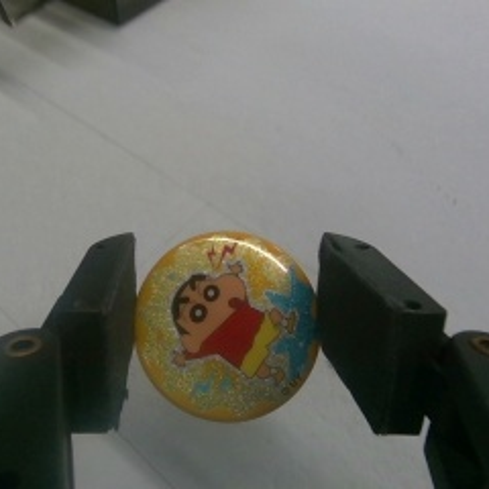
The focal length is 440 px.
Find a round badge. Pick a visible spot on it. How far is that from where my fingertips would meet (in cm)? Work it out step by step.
Where the fingertips would meet: pixel (223, 269), depth ≈ 11.2 cm
Round badge: pixel (227, 343), depth ≈ 8.5 cm
Ahead = object depth - fingertip depth = 8.5 - 11.2 = -2.7 cm
Right of the fingertips ≈ -0.2 cm
Down from the fingertips ≈ 1.2 cm
Straight-line distance = √(ahead² + right² + down²) = √((-2.7)² + (-0.2)² + 1.2²) = 3.0 cm
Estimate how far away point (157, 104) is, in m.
0.24
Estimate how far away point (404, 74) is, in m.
0.24
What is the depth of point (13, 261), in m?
0.19
